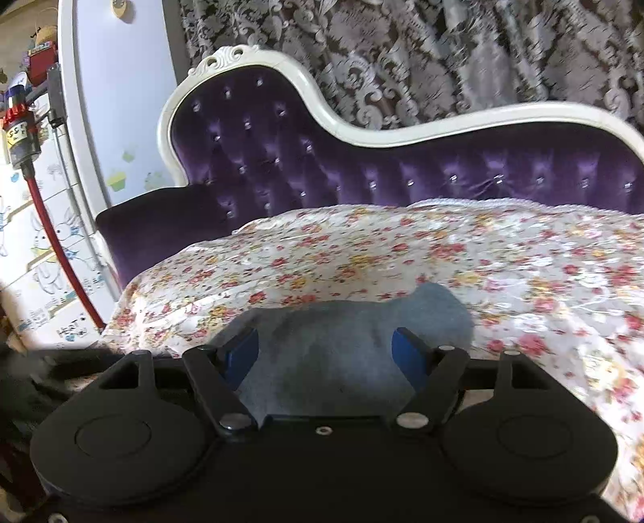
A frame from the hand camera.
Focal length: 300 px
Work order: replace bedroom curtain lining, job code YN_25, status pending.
<question>Estimate the real-world distance between the spot at pixel [489, 291] and the floral bedspread at [503, 258].</question>
<answer>about 3.1 inches</answer>
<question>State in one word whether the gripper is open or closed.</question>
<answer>Open</answer>
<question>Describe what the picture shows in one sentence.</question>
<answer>A black gripper with blue-tipped fingers reaches toward a grey piece of fabric on a floral-covered bed with a tufted purple headboard, with patterned curtains behind it.</answer>
<question>Depth reading at the spot at pixel [463, 138]?</question>
<answer>about 19.6 inches</answer>
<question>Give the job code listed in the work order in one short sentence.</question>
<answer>The job code is YN_25.</answer>
<question>Judging by depth only, is the spot at pixel [489, 291] nearer to the viewer than the floral bedspread at [503, 258]?</question>
<answer>yes</answer>
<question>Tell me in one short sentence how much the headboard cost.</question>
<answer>I can't tell the headboard's price from a photo.</answer>
